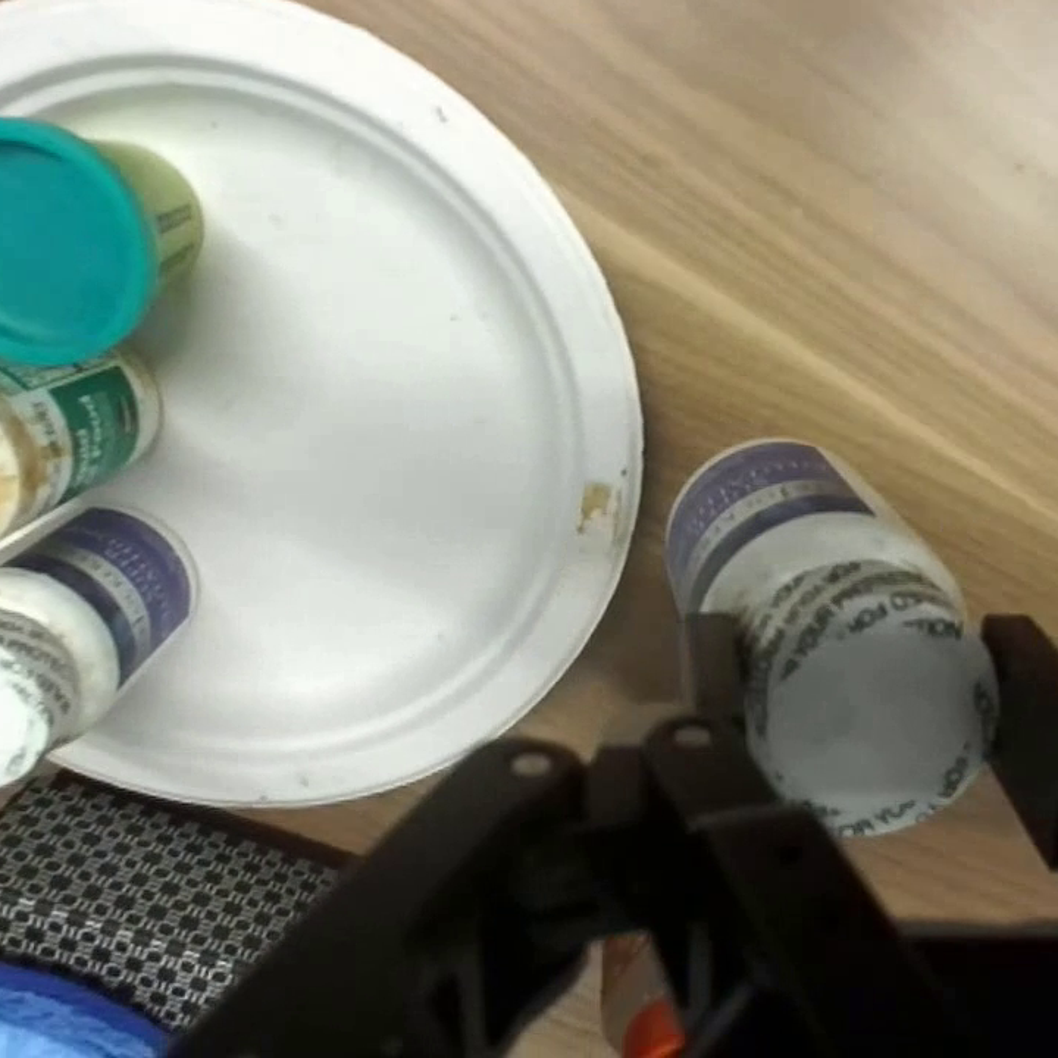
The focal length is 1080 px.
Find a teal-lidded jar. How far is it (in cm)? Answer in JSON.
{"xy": [50, 218], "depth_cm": 22.9}
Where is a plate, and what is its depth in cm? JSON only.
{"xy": [390, 472], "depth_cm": 30.4}
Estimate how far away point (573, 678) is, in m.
0.328
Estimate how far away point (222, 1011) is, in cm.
8.4
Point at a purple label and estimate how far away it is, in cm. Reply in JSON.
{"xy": [109, 556], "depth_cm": 27.4}
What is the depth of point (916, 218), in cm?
28.6
